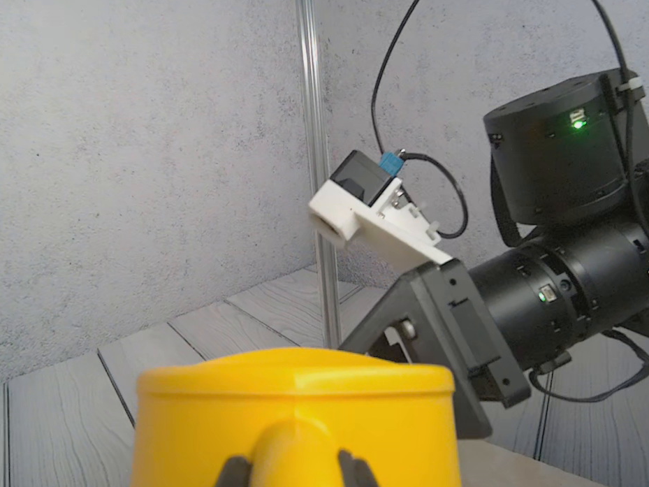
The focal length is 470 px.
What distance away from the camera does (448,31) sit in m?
0.807

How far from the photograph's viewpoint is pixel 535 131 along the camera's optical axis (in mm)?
242

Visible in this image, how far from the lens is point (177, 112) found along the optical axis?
0.769 meters

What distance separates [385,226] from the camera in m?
0.252

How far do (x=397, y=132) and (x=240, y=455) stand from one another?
2.841 feet

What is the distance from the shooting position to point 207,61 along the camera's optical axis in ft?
2.633

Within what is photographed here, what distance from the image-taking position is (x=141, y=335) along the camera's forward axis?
0.745 meters

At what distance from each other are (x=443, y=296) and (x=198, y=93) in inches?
27.53

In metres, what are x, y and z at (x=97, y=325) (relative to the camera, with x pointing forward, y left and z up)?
(0.704, 0.352, -0.118)

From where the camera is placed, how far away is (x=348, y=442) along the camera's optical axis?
10.1cm

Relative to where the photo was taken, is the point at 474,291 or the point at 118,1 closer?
the point at 474,291

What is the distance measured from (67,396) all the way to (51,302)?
134mm

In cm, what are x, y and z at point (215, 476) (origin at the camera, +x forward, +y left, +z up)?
(9.7, 2.3, -4.4)

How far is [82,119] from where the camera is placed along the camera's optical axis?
2.121 ft

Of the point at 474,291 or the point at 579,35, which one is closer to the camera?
the point at 474,291

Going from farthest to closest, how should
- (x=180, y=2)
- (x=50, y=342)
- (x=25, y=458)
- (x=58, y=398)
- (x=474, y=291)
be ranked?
(x=180, y=2) → (x=50, y=342) → (x=58, y=398) → (x=25, y=458) → (x=474, y=291)

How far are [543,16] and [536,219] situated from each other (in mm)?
590

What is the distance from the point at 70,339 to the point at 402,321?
62.7cm

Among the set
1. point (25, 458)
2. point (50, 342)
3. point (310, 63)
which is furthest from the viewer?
point (310, 63)

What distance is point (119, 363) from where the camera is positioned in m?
0.662

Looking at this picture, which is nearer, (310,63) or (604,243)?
(604,243)

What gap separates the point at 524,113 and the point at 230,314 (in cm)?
66.8

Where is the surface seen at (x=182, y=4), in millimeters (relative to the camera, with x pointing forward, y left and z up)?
(748, 242, 380)
